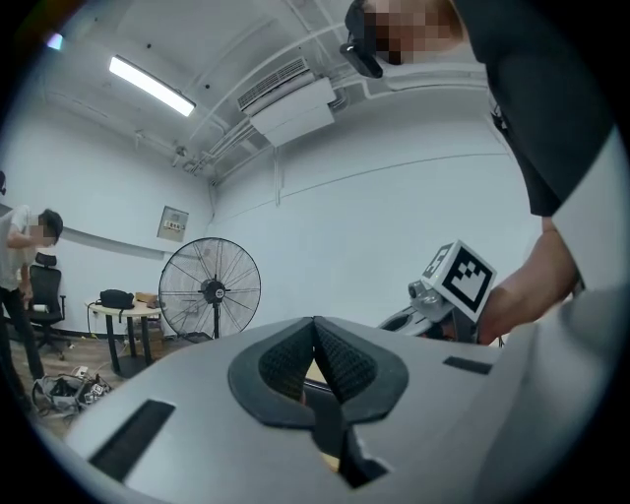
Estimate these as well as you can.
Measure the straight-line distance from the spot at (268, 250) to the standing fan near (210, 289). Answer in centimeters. 88.4 cm
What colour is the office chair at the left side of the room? The office chair is black.
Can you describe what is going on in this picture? A fisheye camera looks past a pair of dark gripper jaws into a white-walled room with exposed pipes on the ceiling. A person in a dark top leans in on the right beside a device carrying a cube with black-and-white markers. In the background there is a large round fan, a small table, an office chair and another person bending forward on the left.
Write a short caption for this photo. A gripper's view of a white room with two people at work and a large fan in the background.
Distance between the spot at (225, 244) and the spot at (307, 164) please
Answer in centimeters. 137.8 cm
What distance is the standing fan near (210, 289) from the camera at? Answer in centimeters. 94.8 cm
